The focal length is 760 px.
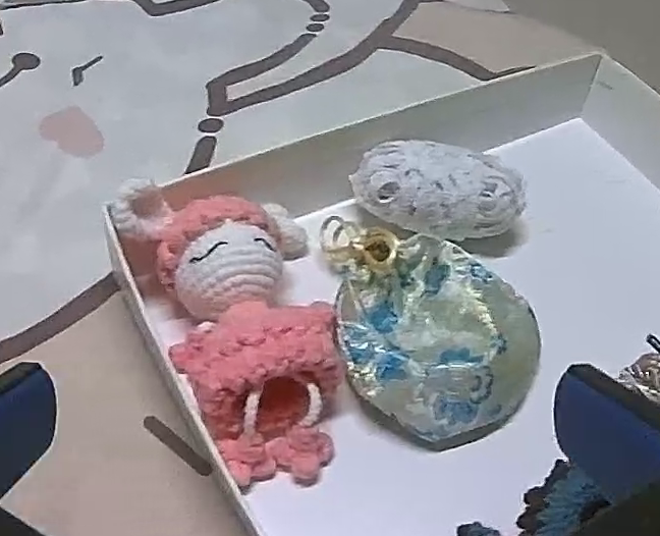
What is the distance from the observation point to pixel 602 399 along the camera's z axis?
12.3 cm

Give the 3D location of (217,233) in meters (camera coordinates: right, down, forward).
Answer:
(-0.046, -0.014, 0.308)

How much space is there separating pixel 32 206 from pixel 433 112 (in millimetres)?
213

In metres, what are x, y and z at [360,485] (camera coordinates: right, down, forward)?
(0.012, 0.087, 0.296)

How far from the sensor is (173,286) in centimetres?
32.0

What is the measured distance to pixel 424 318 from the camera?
325 millimetres

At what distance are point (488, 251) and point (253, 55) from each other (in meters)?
0.198

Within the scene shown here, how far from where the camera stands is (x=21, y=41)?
44.5cm

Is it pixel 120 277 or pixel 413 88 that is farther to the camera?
pixel 413 88

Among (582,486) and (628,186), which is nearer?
(582,486)

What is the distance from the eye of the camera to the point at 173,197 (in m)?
0.329

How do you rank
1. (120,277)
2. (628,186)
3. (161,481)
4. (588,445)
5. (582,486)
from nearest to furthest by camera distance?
(588,445) → (582,486) → (161,481) → (120,277) → (628,186)

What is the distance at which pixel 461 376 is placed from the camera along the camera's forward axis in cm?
29.7

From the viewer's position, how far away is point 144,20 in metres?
0.470

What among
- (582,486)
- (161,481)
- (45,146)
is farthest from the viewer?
(45,146)

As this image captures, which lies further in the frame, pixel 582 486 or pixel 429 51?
pixel 429 51

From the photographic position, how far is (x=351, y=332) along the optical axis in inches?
12.20

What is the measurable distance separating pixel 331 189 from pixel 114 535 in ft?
0.657

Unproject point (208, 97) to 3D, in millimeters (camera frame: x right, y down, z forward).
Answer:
(-71, -99, 433)

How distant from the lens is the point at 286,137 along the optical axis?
16.52 inches

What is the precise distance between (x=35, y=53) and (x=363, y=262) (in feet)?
0.848

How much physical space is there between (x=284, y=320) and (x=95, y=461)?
3.76 inches
